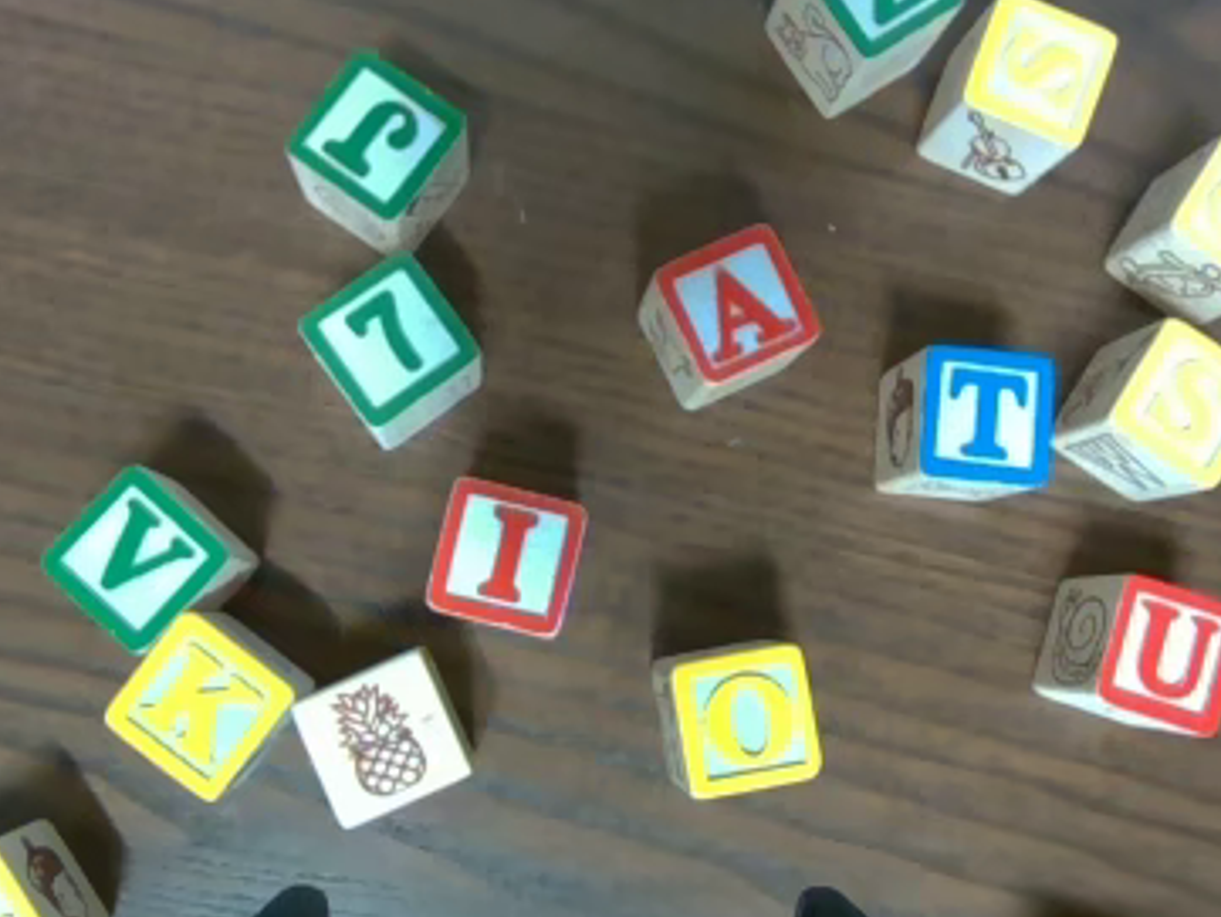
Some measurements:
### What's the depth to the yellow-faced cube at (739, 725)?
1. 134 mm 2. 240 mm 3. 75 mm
2. 240 mm

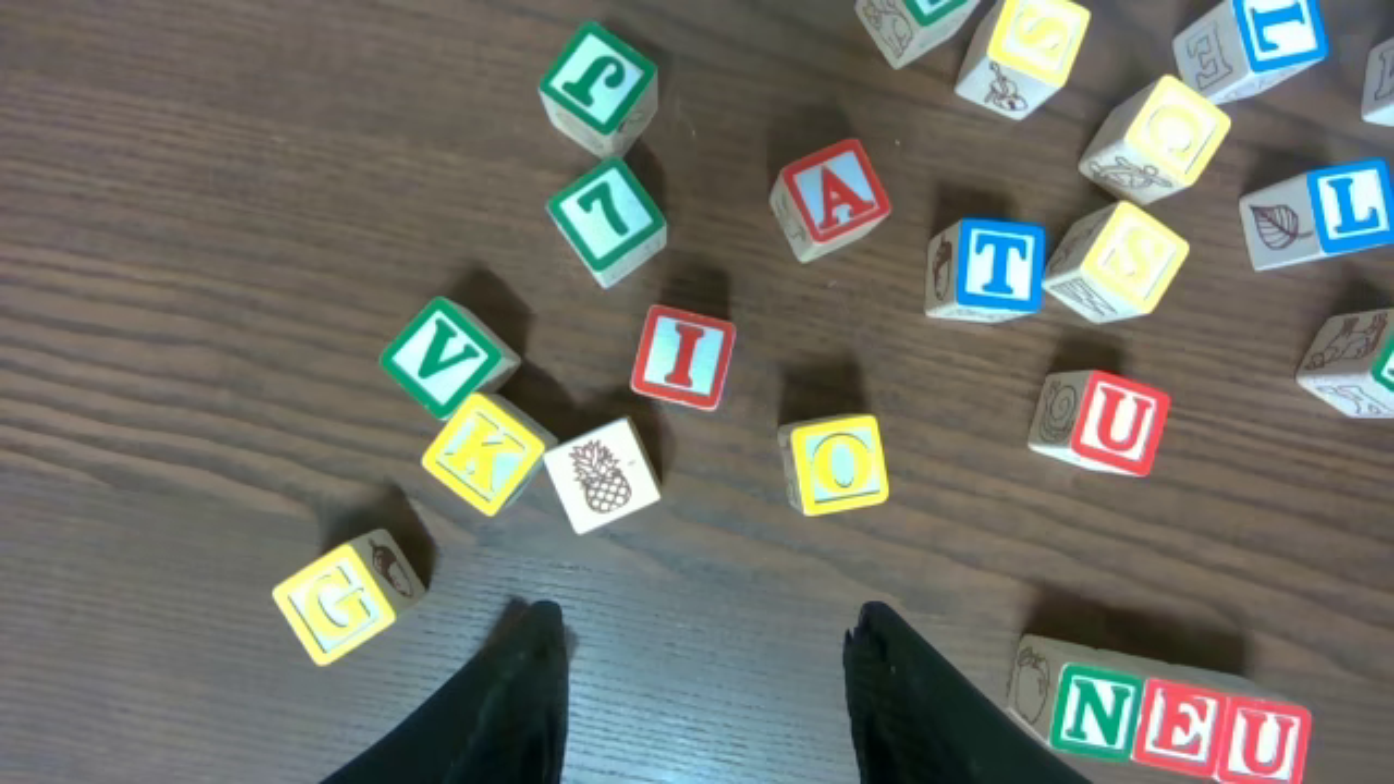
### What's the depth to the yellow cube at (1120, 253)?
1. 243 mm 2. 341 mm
1. 243 mm

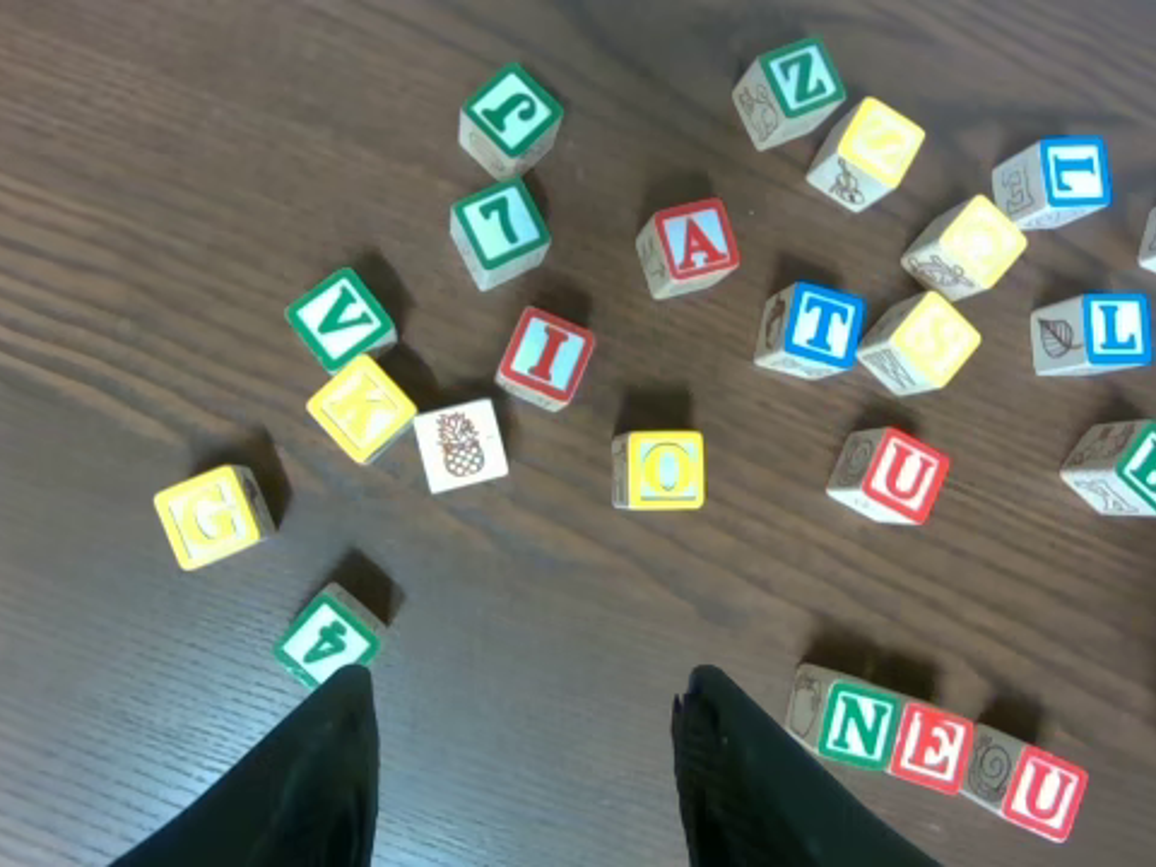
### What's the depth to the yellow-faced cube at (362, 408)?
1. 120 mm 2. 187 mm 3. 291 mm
3. 291 mm

